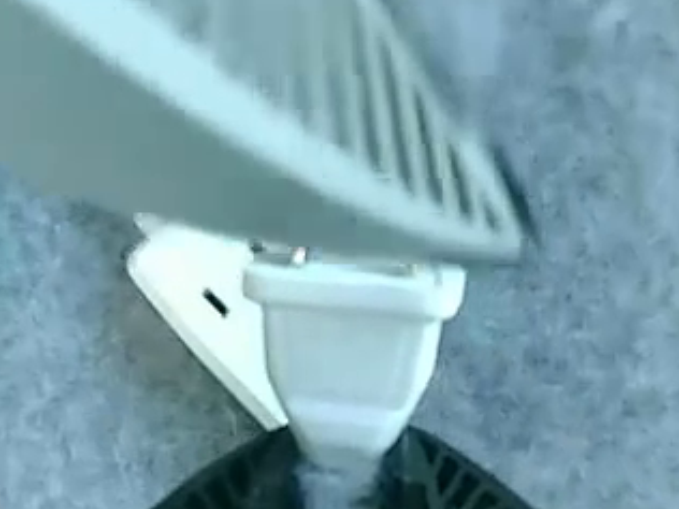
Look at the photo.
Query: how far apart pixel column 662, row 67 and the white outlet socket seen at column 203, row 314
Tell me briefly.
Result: About 11.3 centimetres.
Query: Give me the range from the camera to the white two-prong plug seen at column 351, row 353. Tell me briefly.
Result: 10.9 centimetres, roughly.
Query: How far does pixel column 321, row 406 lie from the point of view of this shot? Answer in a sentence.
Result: I'd estimate 11.4 centimetres.
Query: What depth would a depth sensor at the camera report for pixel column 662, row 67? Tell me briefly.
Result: Roughly 20.8 centimetres.
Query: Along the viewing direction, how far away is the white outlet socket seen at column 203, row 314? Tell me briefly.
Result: Depth: 17.8 centimetres.
